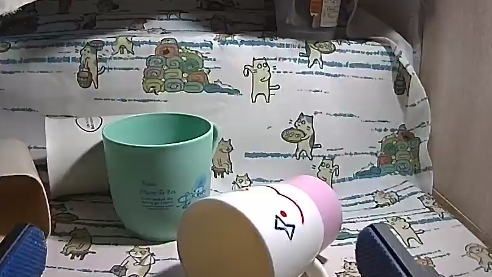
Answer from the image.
### The white cup at (247, 245) — depth? [cm] Reply in plain English.
The camera is 19.7 centimetres from the white cup at (247, 245).

### Determine the physical width of the green cup at (159, 155). [cm] Reply in plain English.
Best guess: 8.1 centimetres.

### Would you say the green cup at (159, 155) or the beige square cup at (3, 188) is farther from the camera? Reply in plain English.
Looks like the beige square cup.

